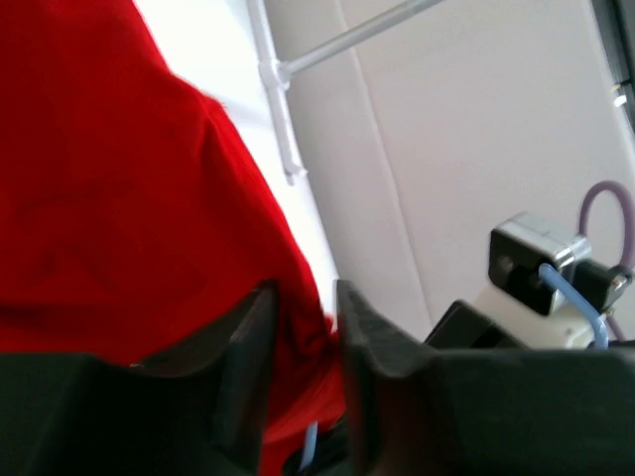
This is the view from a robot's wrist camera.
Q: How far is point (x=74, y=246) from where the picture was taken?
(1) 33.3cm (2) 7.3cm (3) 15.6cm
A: 3
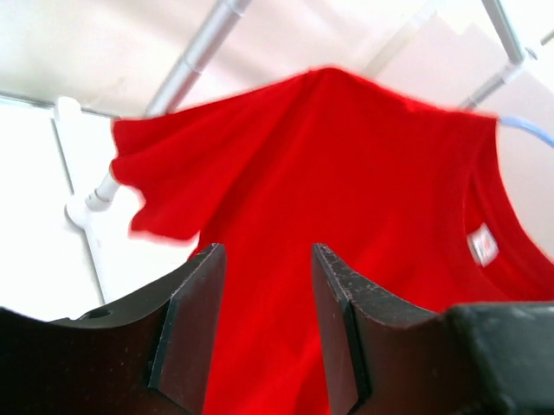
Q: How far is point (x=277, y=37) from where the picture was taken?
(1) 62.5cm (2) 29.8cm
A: 1
